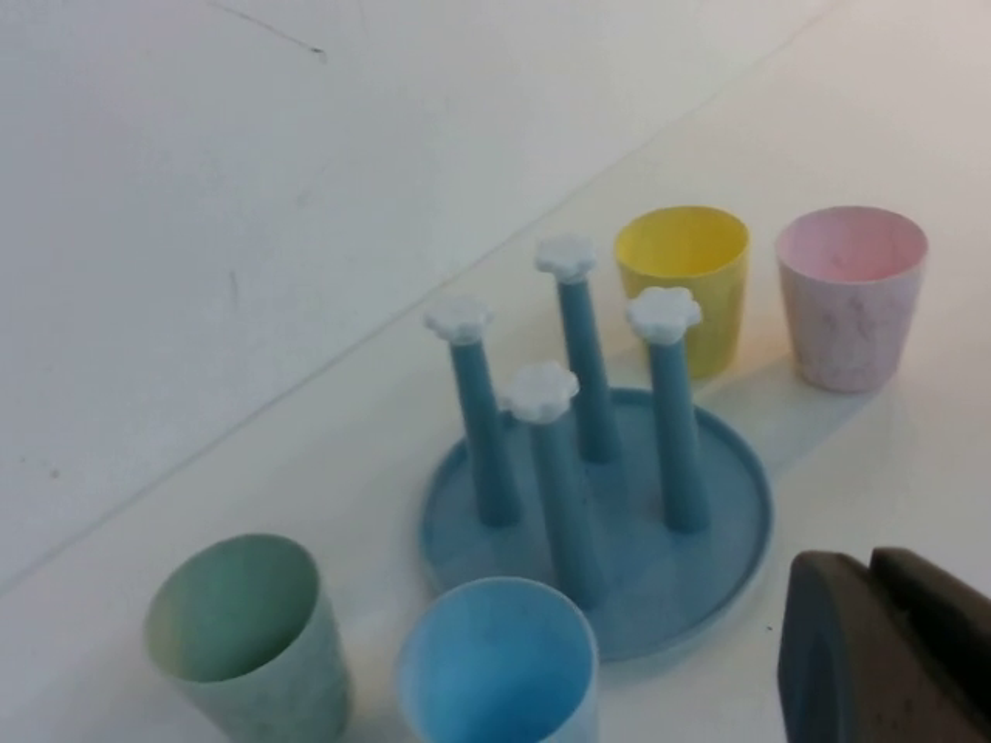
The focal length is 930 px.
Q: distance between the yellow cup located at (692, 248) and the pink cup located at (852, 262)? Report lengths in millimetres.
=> Roughly 93 millimetres.
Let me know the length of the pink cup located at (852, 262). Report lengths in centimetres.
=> Roughly 10.5 centimetres.
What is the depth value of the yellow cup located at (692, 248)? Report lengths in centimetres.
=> Roughly 58.4 centimetres.
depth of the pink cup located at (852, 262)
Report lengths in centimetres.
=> Roughly 55.3 centimetres.
